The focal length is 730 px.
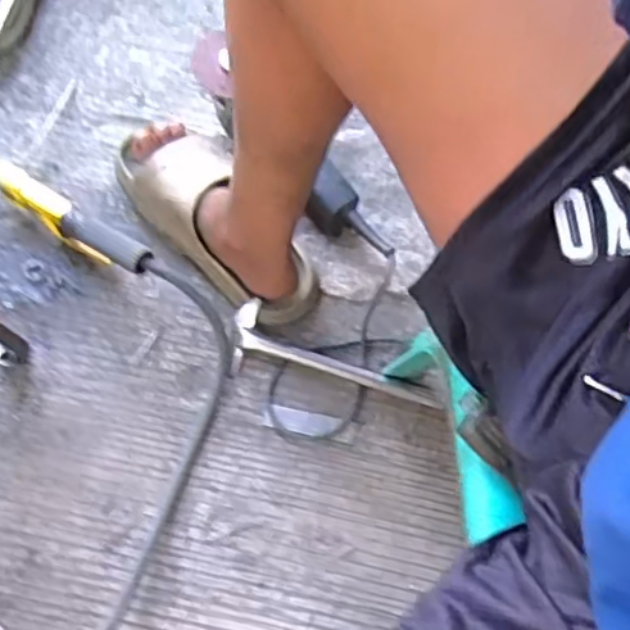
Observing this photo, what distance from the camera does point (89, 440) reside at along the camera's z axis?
0.80 m

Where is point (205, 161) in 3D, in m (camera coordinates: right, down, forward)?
(-0.126, -0.177, 0.832)

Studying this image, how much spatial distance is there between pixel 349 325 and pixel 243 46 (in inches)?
16.51

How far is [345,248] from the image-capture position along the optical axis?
2.868ft

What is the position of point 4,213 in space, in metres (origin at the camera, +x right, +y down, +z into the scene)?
(-0.382, -0.125, 0.871)

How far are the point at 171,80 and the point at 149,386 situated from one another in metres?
0.40

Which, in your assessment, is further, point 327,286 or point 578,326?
point 327,286

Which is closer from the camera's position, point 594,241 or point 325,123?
point 594,241

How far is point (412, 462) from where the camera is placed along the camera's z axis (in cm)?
81.9

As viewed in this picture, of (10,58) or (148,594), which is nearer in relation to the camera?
(148,594)

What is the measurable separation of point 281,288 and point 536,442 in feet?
1.43

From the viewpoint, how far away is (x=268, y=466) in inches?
31.61

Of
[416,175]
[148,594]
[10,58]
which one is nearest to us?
[416,175]

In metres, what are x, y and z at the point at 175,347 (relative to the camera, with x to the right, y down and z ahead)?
(-0.163, 0.038, 0.838)

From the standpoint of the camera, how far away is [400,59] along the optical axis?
0.40m

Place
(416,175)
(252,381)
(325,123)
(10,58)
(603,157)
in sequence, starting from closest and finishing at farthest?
(603,157)
(416,175)
(325,123)
(252,381)
(10,58)

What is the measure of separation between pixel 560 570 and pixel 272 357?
490 mm

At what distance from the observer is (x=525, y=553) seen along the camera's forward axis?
0.42m

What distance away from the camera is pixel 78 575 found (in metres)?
0.76

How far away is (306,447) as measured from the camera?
81.1 cm

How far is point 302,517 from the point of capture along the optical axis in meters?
0.79

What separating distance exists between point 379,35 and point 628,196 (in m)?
0.15

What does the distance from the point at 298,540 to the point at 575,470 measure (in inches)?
17.66
